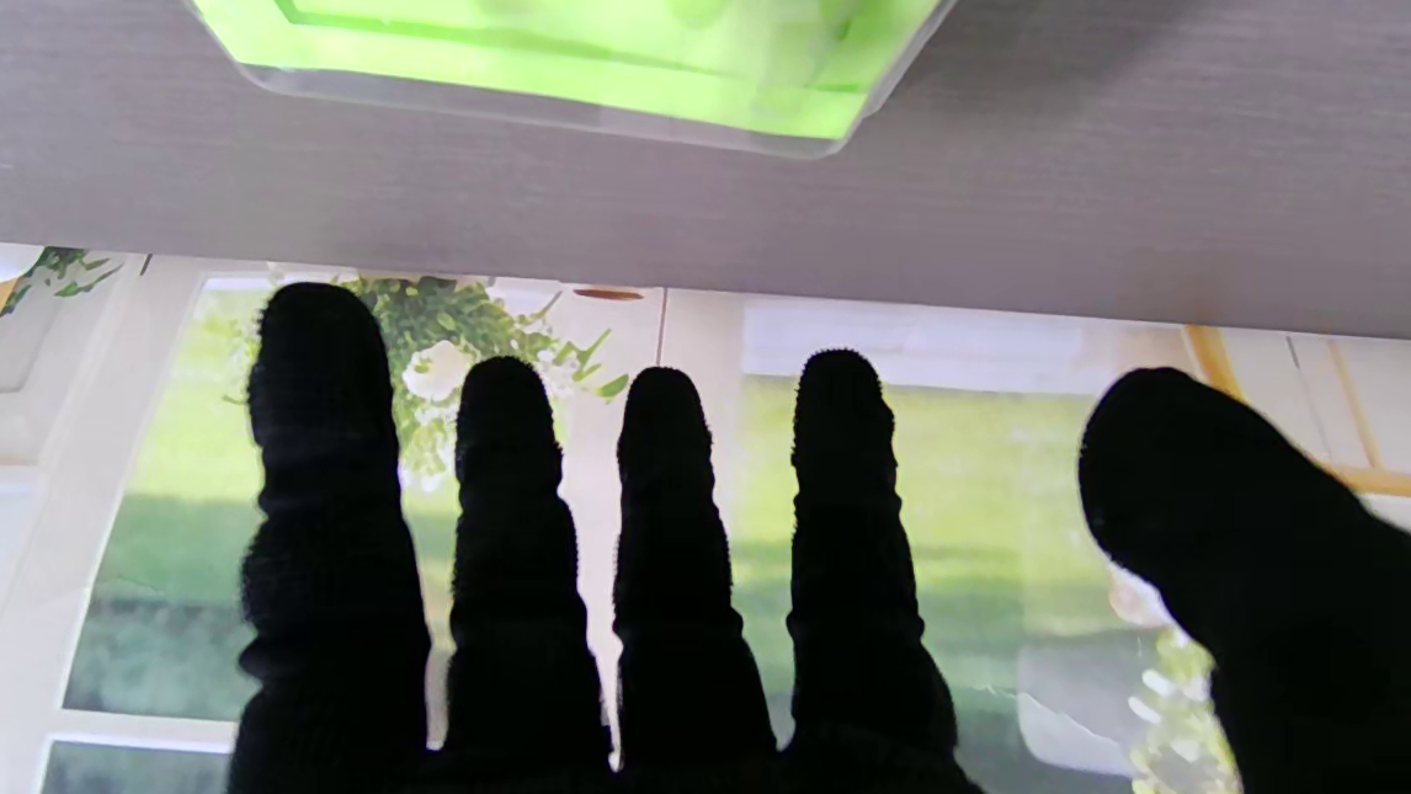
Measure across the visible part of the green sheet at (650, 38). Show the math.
Real span ≈ 12.3 cm
Endpoints: (218, 38), (914, 38)
Span in the image = 914 − 218 = 696 px
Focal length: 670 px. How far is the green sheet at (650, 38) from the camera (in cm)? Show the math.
Depth = focal length × real span ÷ span in the image = 670 × 12.3 ÷ 696 = 11.8 cm
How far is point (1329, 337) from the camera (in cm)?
29.1
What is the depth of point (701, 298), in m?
0.33
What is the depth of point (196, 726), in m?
0.30
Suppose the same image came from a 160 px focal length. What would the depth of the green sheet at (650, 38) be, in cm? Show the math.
Depth = focal length × real span ÷ span in the image = 160 × 12.3 ÷ 696 = 2.8 cm
